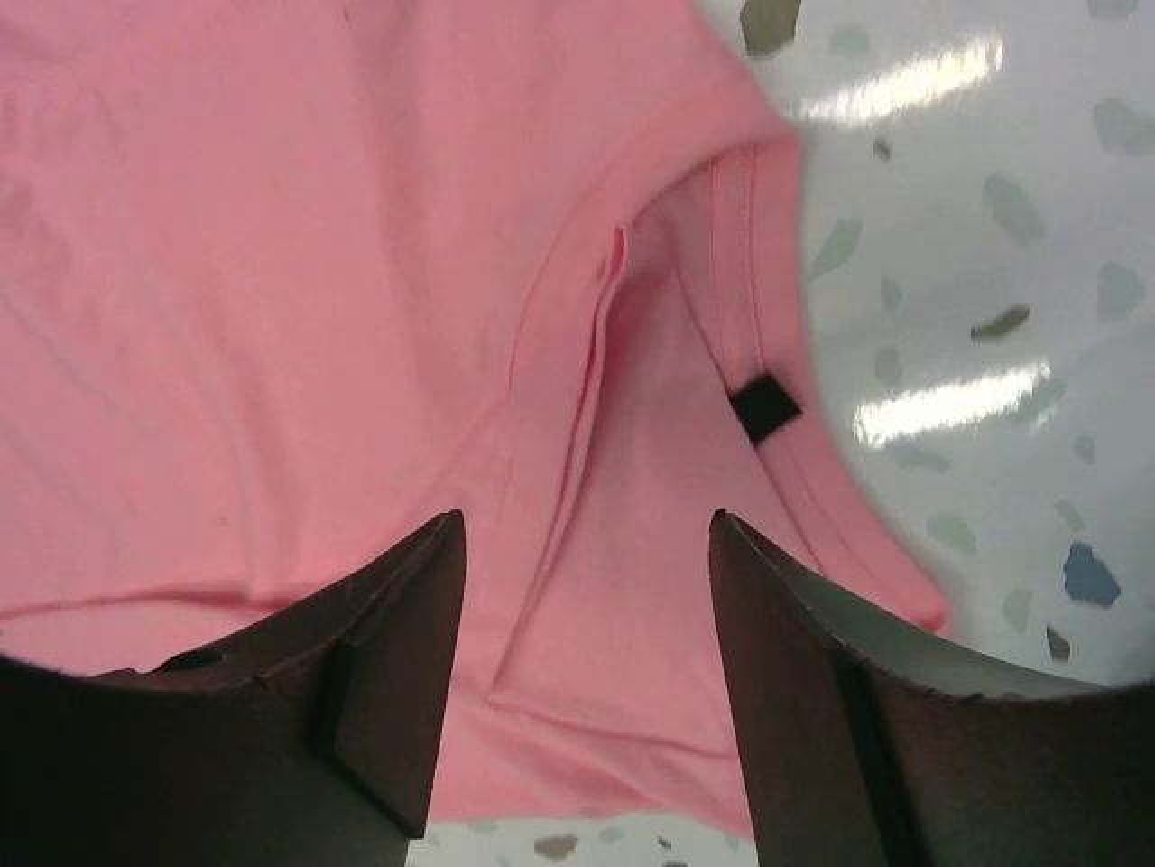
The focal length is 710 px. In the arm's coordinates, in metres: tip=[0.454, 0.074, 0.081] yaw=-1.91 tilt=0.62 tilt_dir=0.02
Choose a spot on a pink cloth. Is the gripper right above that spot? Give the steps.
Pink cloth: at (358, 266)
Where the gripper would land: (643, 439)
Offset right in the image ~ -0.088 m
Offset up in the image ~ 0.050 m
Image right, in the arm's axes = (cos(yaw), sin(yaw)) = (cos(-1.91), sin(-1.91)) = (-0.333, -0.943)
Image up, in the arm's axes = (-sin(yaw), cos(yaw)) = (0.943, -0.333)
Move = offset right * image right + offset up * image up = -0.088 * (-0.333, -0.943) + 0.050 * (0.943, -0.333) = (0.076, 0.066) m
New position = tip + move = (0.454, 0.074) + (0.076, 0.066) = (0.530, 0.140) m
Length of the move = sqrt(0.076**2 + 0.066**2) = 0.101 m
Lined up (within 0.02 m)? 0.101 >= 0.02, so no
